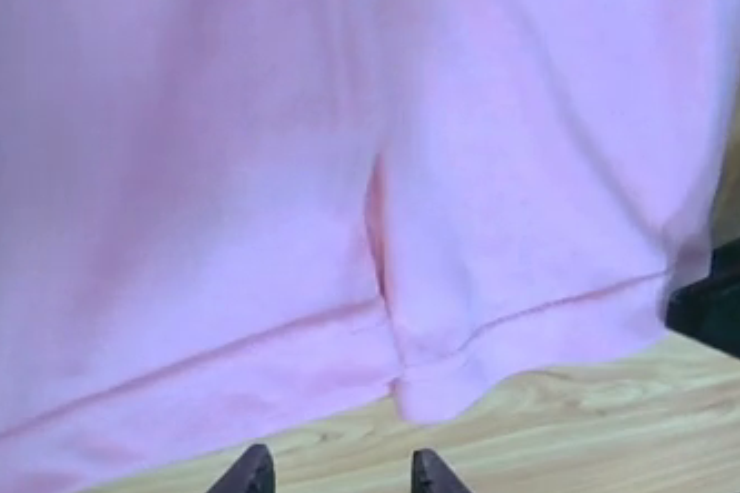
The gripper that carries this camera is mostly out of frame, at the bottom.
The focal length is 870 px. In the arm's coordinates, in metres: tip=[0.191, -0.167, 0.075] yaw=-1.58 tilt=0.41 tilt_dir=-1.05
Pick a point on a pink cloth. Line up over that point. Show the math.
Pink cloth: at (181, 136)
Going straight down, the gripper lands at: (233, 265)
Gap right in the image ≈ -0.009 m
Gap up in the image ≈ 0.034 m
Image right, in the arm's axes = (cos(yaw), sin(yaw)) = (cos(-1.58), sin(-1.58)) = (-0.009, -1.000)
Image up, in the arm's axes = (-sin(yaw), cos(yaw)) = (1.000, -0.009)
Move = gap right × image right + gap up × image up = -0.009 × (-0.009, -1.000) + 0.034 × (1.000, -0.009) = (0.034, 0.009) m
Goal = tip + move = (0.191, -0.167) + (0.034, 0.009) = (0.225, -0.158) m
Length of the move = √(0.034² + 0.009²) = 0.035 m
Lined up before the move (within 0.02 m)? 0.035 ≥ 0.02, so no
